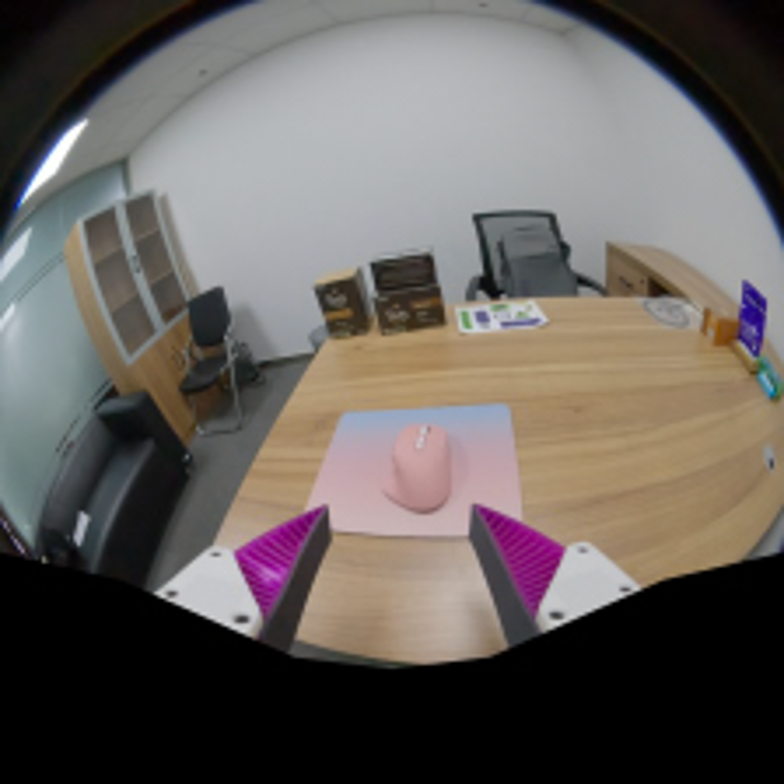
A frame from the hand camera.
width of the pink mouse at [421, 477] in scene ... 6.2cm
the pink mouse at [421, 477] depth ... 32.2cm
